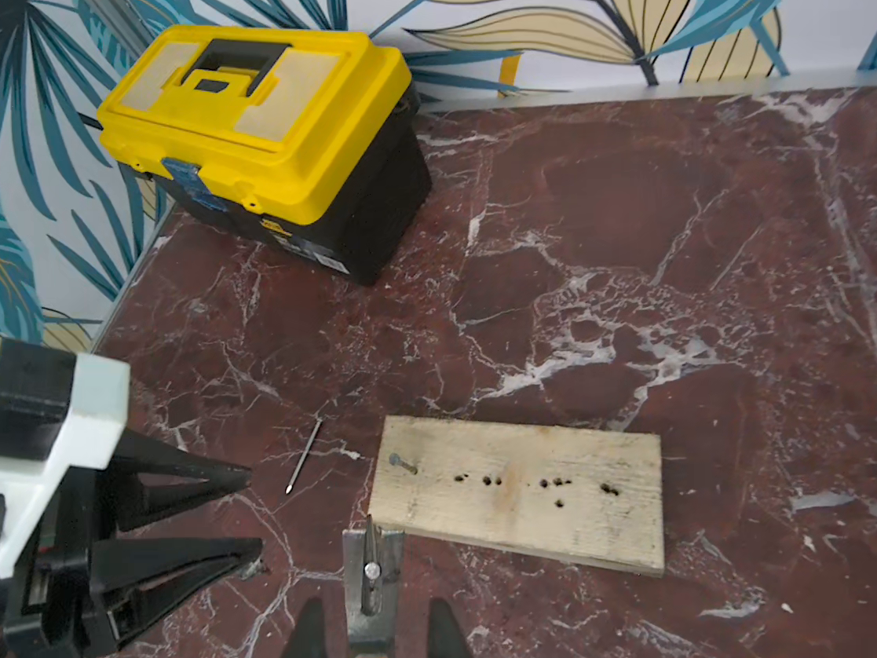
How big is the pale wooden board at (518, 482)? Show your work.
Actual span ~ 19.9 cm
Endpoints: (377, 460), (661, 506)
Span in pixels = sqrt((661 - 377)**2 + (506 - 460)**2) = 288 px
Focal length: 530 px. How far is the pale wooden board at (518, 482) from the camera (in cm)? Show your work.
Depth = focal length * actual span / span in pixels = 530 * 19.9 / 288 = 36.6 cm
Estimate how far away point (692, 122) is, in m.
0.50
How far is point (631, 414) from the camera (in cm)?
40.3
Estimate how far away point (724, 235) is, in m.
0.44
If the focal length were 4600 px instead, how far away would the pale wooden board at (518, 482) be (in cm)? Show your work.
Depth = focal length * actual span / span in pixels = 4600 * 19.9 / 288 = 317.8 cm
